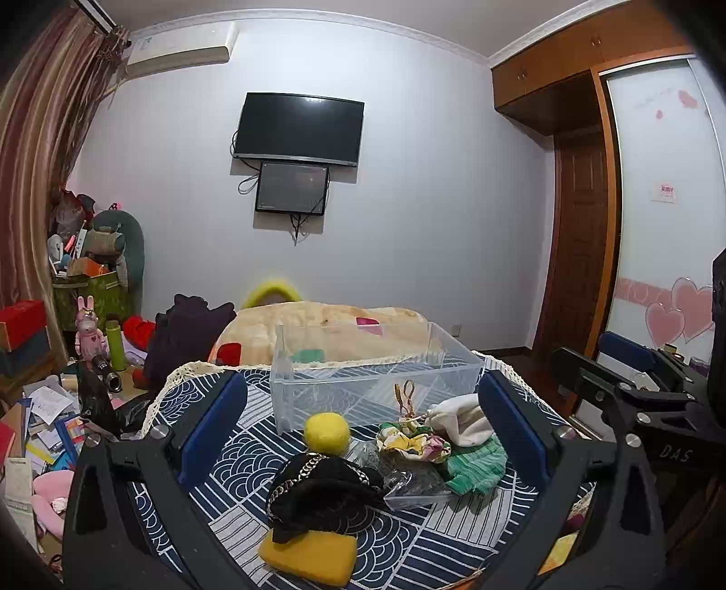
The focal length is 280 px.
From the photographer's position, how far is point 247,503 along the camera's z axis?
18.2cm

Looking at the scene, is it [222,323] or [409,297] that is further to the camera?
[409,297]

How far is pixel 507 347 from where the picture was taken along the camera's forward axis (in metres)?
2.178

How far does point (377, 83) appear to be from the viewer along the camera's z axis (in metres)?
1.446

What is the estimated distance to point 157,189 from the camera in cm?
126.8

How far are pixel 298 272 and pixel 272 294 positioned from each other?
0.202m

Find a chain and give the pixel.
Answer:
(308,469)

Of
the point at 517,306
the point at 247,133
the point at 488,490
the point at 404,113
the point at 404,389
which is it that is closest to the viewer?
the point at 488,490

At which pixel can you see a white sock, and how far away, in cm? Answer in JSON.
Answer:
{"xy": [463, 417], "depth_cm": 24.1}

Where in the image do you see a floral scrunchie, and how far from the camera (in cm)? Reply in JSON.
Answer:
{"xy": [415, 443], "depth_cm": 20.4}

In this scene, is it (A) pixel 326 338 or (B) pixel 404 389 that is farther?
(A) pixel 326 338

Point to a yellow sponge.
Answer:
[312, 556]

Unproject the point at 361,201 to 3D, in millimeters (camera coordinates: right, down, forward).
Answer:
(-9, -547, 1606)

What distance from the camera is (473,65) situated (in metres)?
1.549

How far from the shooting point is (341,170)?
1.537 m

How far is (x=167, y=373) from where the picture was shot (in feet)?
1.908

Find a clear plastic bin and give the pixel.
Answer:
(363, 386)

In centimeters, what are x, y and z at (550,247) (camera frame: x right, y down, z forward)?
(160.1, -39.6, 197.5)

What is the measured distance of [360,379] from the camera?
0.280 metres

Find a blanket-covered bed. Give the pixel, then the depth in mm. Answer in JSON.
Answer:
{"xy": [302, 316], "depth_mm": 866}

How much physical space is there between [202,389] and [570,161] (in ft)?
8.696

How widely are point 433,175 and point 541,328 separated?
1575 mm
